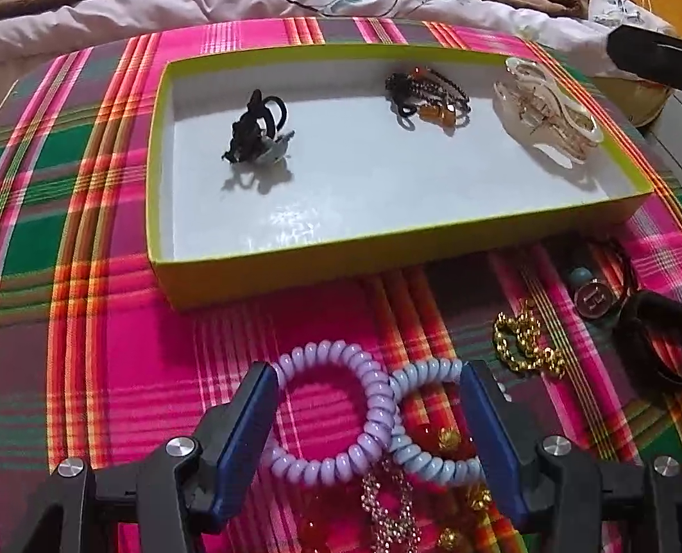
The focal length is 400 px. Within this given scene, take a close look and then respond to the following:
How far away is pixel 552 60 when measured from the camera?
352mm

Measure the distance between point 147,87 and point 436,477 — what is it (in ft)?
0.933

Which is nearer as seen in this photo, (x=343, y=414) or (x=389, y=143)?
(x=343, y=414)

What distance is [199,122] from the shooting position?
211mm

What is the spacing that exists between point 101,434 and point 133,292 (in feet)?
0.202

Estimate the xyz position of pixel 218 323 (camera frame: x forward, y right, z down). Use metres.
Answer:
(0.151, -0.049, 0.019)

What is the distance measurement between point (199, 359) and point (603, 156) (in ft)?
0.910

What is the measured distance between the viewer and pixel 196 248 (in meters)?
0.166

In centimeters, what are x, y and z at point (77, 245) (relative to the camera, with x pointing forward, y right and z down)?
(16.0, -12.8, -1.4)

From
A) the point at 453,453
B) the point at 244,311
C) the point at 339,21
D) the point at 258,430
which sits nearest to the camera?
the point at 258,430

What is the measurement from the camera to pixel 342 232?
0.588 feet

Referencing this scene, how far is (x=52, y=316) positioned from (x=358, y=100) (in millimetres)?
214

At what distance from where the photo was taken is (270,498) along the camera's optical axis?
0.119m

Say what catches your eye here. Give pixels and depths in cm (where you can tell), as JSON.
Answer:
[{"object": "beaded bracelet", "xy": [428, 99]}, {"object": "coil ties", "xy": [325, 413]}, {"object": "tray", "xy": [389, 259], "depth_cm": 16.2}, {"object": "plaid cloth", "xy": [54, 330], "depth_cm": 13.7}]

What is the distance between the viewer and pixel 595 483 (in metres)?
0.059

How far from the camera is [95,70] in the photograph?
24.1 cm

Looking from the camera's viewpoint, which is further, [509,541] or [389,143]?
[389,143]

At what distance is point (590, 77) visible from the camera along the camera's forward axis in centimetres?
69.6
